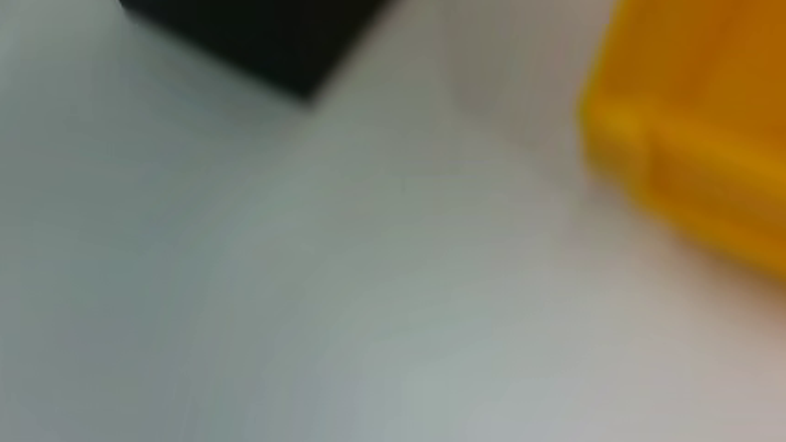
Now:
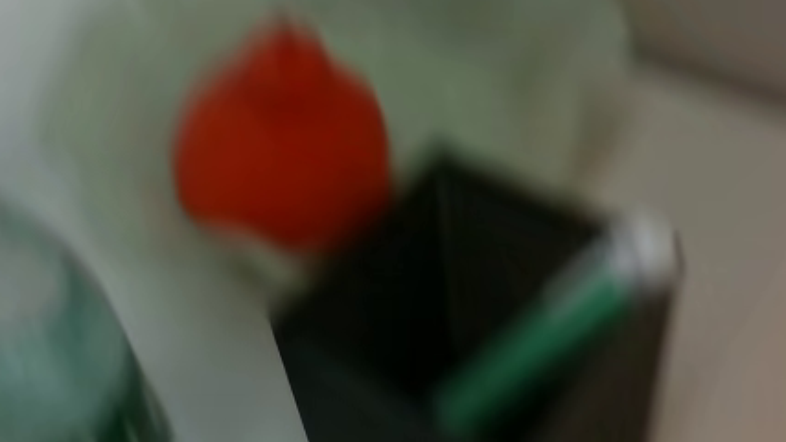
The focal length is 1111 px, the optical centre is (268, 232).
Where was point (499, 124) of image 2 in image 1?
out of view
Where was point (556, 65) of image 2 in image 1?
out of view
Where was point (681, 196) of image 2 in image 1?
out of view
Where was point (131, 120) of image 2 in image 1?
out of view
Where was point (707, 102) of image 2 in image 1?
out of view
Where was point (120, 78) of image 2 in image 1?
out of view
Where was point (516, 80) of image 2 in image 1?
out of view
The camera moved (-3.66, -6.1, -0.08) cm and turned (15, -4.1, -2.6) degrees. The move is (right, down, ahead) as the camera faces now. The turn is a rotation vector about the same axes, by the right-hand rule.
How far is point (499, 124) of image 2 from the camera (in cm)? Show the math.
Match in image 1: out of view, so can't triangulate
Depth by eye ≈ 41.5 cm
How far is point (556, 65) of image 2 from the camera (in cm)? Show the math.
Match in image 1: out of view, so can't triangulate
Depth by eye ≈ 39.5 cm
